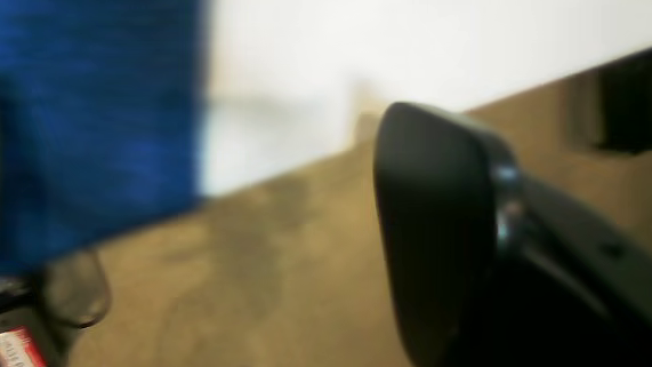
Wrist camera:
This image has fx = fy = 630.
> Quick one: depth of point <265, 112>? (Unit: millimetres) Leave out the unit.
136
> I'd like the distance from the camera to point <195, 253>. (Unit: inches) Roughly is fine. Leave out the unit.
34
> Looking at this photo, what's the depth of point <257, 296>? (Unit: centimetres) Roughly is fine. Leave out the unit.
93
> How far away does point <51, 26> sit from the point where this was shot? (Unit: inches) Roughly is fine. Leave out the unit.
4
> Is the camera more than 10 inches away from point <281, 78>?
No
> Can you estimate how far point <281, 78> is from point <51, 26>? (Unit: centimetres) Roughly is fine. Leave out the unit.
5
